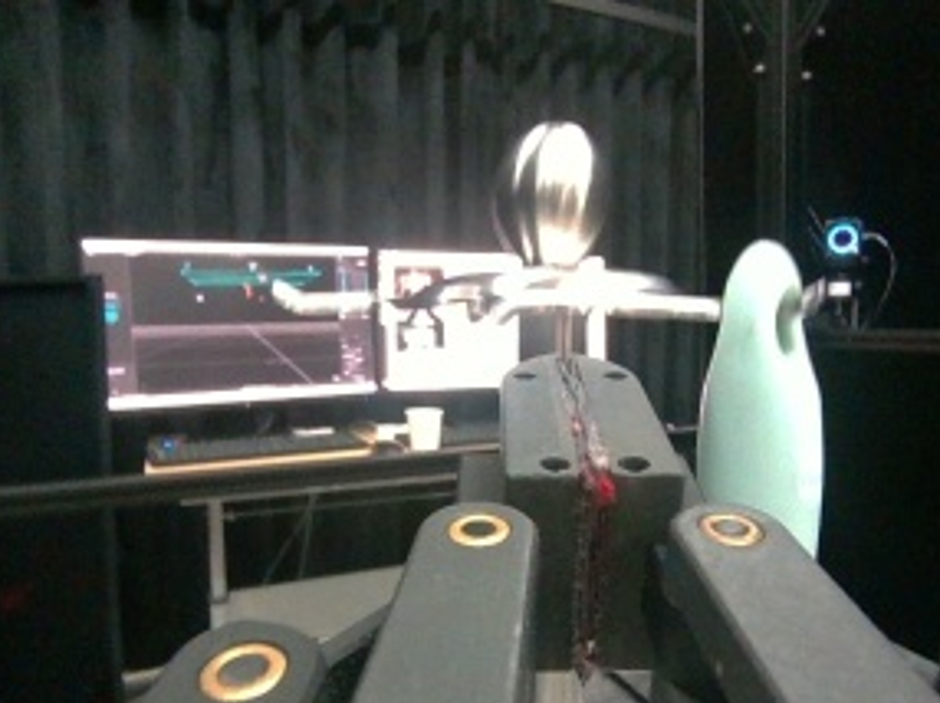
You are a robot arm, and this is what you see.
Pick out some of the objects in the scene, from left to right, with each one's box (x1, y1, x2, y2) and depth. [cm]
1. computer monitor: [82, 240, 378, 411], 150.1 cm
2. black keyboard: [145, 430, 371, 473], 139.4 cm
3. white cup: [404, 407, 444, 450], 141.9 cm

